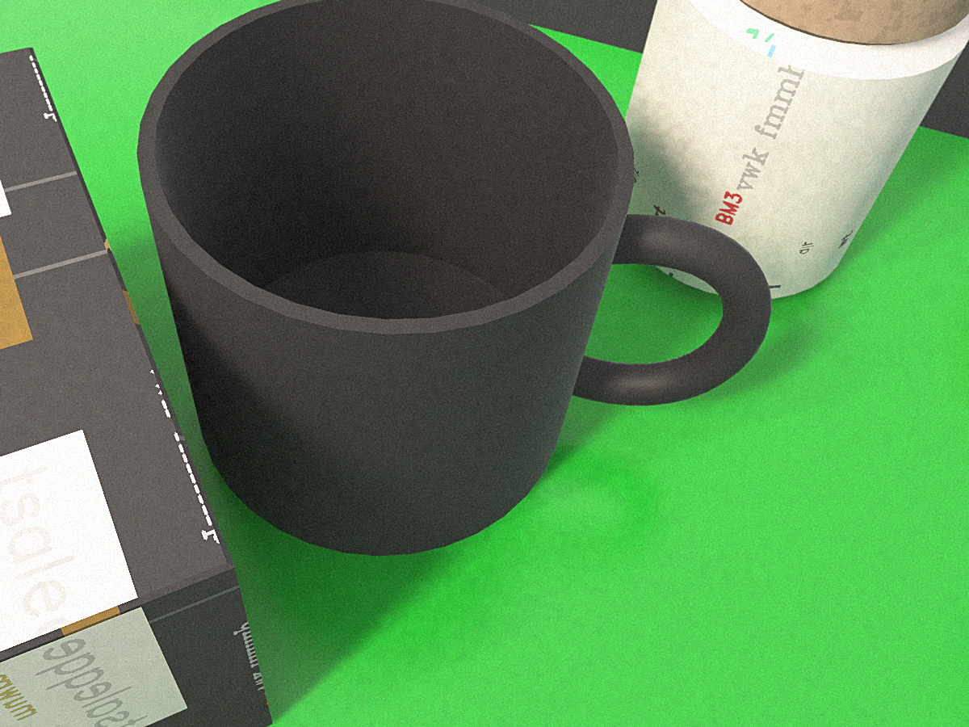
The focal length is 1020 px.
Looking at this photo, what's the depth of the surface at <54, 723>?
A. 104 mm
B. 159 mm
B. 159 mm
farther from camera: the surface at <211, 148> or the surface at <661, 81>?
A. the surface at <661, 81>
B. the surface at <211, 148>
A. the surface at <661, 81>
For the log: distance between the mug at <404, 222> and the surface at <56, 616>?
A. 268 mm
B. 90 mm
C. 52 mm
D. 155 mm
D. 155 mm
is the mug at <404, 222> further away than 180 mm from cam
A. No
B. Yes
B. Yes
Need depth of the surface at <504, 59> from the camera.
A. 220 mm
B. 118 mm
A. 220 mm
